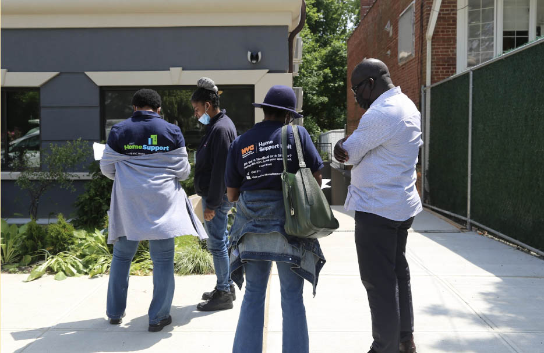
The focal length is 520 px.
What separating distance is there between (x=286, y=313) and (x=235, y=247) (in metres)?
0.50

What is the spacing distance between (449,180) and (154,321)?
6.68 m

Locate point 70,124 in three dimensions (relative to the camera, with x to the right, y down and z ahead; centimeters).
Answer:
(-324, -84, 829)

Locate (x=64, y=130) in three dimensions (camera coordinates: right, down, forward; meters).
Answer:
(-3.33, -0.73, 8.29)

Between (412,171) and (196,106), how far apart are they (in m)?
2.05

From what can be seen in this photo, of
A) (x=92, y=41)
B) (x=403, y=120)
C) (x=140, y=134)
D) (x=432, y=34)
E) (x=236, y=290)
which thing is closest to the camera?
(x=403, y=120)

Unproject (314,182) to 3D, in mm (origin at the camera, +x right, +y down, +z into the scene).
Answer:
(251, 36, 3027)

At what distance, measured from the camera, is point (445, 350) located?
3707 millimetres

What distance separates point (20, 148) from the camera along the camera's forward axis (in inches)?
336

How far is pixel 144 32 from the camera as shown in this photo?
8.21 metres

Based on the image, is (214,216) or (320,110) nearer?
(214,216)

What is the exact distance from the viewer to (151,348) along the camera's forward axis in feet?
12.5

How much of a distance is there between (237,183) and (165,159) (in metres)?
1.05

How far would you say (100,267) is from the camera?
18.9 ft

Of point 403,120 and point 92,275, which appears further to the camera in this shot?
point 92,275

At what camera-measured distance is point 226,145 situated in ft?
13.9

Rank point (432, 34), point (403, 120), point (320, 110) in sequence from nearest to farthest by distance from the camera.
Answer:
point (403, 120) < point (432, 34) < point (320, 110)

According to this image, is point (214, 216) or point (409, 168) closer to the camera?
point (409, 168)

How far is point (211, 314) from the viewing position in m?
4.53

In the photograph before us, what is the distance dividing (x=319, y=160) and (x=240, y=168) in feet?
1.60

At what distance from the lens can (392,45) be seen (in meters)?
14.8

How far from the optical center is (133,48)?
8.23 metres

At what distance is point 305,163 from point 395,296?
100cm
